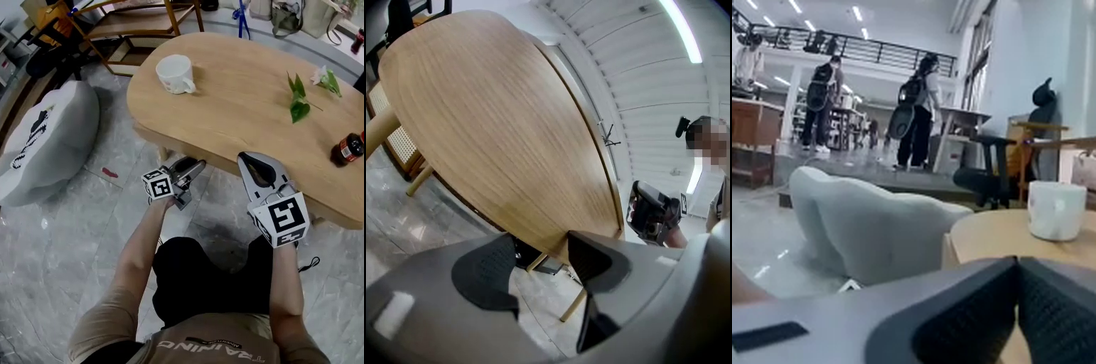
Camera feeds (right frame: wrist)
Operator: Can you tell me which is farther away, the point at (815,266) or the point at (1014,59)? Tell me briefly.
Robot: The point at (1014,59), it's more distant.
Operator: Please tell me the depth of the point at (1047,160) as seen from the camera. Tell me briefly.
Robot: About 1.48 m.
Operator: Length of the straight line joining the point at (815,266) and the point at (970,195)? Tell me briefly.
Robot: I get 1.59 m.
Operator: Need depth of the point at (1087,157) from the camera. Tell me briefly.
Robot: About 1.12 m from the camera.
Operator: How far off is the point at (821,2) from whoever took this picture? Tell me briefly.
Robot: I'd estimate 6.58 m.
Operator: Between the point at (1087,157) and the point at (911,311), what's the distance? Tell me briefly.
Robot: roughly 1.44 m
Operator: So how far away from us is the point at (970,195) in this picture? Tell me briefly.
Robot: 2.38 m from the camera.
